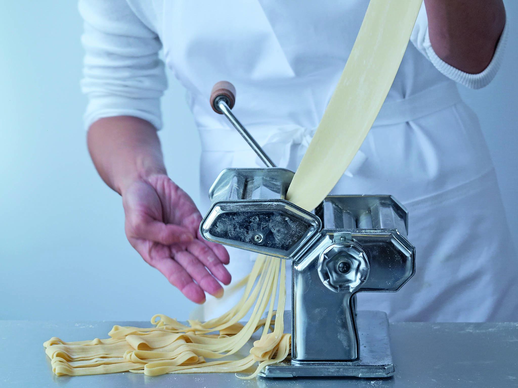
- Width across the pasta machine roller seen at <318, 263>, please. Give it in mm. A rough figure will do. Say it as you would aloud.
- one hundred eighty-five millimetres
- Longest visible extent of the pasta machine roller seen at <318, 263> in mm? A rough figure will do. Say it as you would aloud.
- two hundred eighty-one millimetres
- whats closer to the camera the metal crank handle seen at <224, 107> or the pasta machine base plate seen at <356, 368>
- the pasta machine base plate
